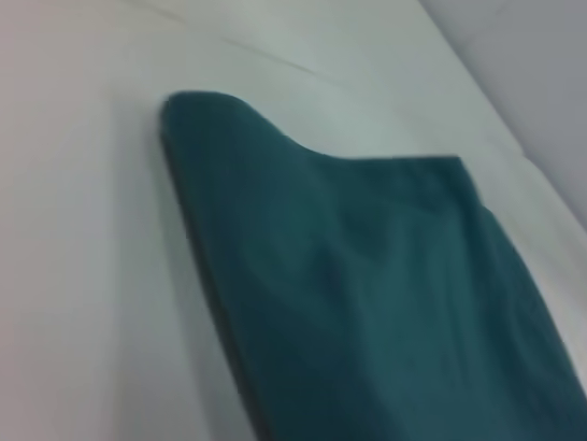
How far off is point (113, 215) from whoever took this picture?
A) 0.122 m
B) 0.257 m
B) 0.257 m
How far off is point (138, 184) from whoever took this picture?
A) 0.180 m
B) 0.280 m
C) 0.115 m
B) 0.280 m
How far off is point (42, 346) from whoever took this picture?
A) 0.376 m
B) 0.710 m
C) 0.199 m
C) 0.199 m
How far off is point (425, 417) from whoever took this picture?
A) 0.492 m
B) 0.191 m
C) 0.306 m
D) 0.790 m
C) 0.306 m
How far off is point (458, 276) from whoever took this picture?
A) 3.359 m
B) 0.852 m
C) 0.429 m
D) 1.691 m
C) 0.429 m
